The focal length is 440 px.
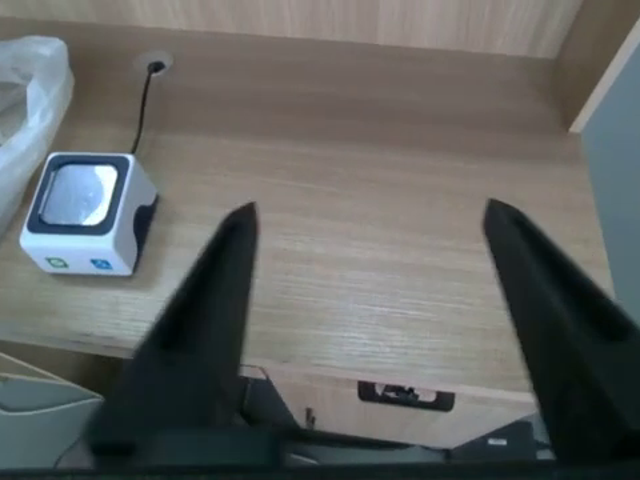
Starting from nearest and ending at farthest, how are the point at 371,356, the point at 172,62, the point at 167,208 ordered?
the point at 371,356 → the point at 167,208 → the point at 172,62

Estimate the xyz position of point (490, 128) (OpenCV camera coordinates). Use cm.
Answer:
(21.9, -14.3, 55.2)

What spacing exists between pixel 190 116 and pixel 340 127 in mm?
199

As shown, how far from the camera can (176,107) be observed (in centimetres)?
58.8

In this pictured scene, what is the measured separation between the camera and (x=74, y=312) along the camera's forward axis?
443 millimetres

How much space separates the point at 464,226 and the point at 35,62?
1.826 feet

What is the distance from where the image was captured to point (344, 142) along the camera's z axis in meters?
0.547

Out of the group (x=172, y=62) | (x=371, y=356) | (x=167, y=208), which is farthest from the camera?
(x=172, y=62)

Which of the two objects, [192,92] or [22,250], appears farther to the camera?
[192,92]

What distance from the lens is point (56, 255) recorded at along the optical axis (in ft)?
1.417

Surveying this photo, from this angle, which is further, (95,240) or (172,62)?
(172,62)

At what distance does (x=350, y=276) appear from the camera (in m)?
0.453

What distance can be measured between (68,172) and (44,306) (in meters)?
0.137

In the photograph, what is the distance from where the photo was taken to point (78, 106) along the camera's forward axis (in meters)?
0.596

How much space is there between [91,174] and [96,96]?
0.705 feet

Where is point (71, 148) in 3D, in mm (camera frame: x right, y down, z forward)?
(-312, -115, 557)

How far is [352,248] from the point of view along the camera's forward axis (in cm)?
46.9

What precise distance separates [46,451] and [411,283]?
41.13 inches

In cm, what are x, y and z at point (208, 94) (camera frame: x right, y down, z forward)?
(-15.1, -19.9, 60.0)

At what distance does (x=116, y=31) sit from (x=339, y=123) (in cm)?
39.6

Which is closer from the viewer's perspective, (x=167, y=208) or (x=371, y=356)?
(x=371, y=356)

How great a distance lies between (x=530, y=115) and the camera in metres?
0.562

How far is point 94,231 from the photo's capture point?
0.420 metres
